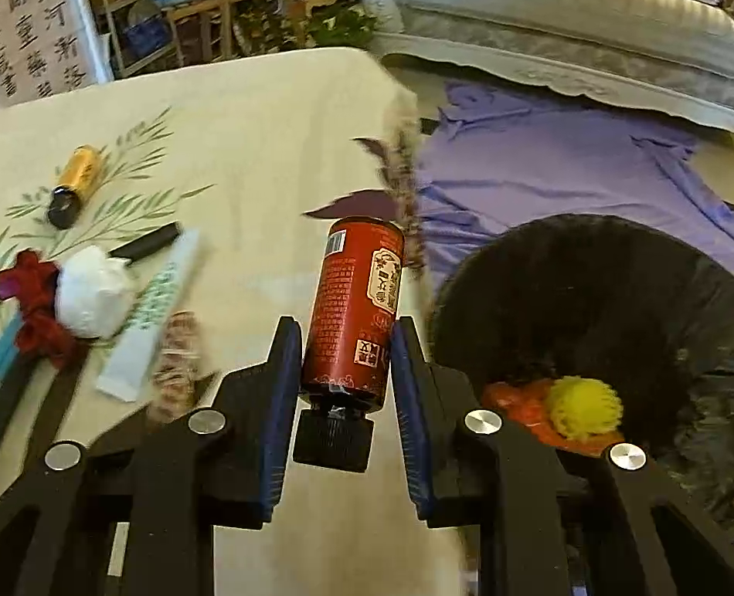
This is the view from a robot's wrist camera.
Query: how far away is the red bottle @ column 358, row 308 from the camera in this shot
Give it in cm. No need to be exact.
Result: 12 cm
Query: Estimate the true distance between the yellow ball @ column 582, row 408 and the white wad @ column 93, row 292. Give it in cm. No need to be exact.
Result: 33 cm
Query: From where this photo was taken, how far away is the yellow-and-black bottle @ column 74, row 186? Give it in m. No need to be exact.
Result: 0.27 m
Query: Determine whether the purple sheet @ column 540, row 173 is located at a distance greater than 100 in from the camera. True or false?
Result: False
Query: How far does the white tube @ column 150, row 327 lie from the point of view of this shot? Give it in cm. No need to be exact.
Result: 20 cm
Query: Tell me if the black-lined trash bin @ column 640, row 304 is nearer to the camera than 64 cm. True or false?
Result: True
